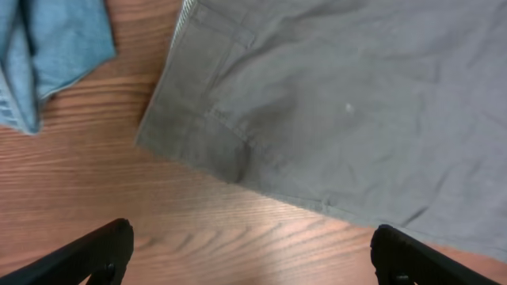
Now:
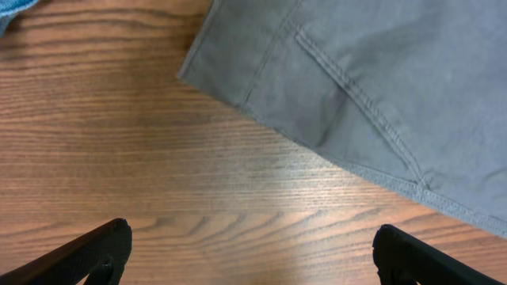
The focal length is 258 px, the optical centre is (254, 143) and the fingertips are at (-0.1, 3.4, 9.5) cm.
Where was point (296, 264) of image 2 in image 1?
[266, 271]
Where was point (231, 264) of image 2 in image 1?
[212, 275]
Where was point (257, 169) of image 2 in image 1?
[229, 192]
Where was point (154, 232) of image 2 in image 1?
[148, 250]
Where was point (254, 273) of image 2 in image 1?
[232, 282]
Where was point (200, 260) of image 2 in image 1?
[185, 274]
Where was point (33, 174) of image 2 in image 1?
[48, 206]
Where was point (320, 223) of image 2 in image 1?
[282, 234]
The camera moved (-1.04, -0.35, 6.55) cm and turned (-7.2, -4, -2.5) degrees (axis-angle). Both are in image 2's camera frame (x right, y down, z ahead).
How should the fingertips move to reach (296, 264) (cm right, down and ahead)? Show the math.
In image 1: (266, 271)
Lens distortion: small
With the camera's turn undone = (266, 271) rotated by (7.2, 4, 2.5) degrees = (278, 234)
Shift in y = 234 - 264 = -30 px
Pixels from centre = 234 - 143 = 91 px
Depth = (focal length * move down - pixels from centre * move ahead) / shift = (258 * (-0.35) - 91 * 6.55) / (-30) = (-90.3 - 596.05) / (-30) = -686.35 / (-30) = 22.9 cm
Right of the camera = (x - centre x) * depth / focal length = (296 - 254) * 22.9 / 258 = 3.7 cm
Down from the camera = (y - centre y) * depth / focal length = (264 - 143) * 22.9 / 258 = 10.7 cm
Offset = (right, down, depth) - fingertips = (3.7, 10.7, 22.9) - (-0.1, 3.4, 9.5) = (3.8, 7.3, 13.4) cm
Between the fingers? no
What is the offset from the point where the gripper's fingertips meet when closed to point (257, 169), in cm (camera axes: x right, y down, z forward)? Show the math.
In image 1: (229, 192)
Lens distortion: small
With the camera's turn undone = (229, 192) rotated by (7.2, 4, 2.5) degrees = (246, 158)
Shift in x = 246 - 257 = -11 px
Pixels from centre = 246 - 254 = -8 px
Depth = (focal length * move right - pixels from centre * move ahead) / shift = (258 * (-1.04) - (-8) * 6.55) / (-11) = (-268.32 - (-52.4)) / (-11) = -215.92 / (-11) = 19.6 cm
Right of the camera = (x - centre x) * depth / focal length = (257 - 254) * 19.6 / 258 = 0.2 cm
Down from the camera = (y - centre y) * depth / focal length = (169 - 143) * 19.6 / 258 = 2.0 cm
Offset = (right, down, depth) - fingertips = (0.2, 2.0, 19.6) - (-0.1, 3.4, 9.5) = (0.3, -1.4, 10.1) cm
Between the fingers? no
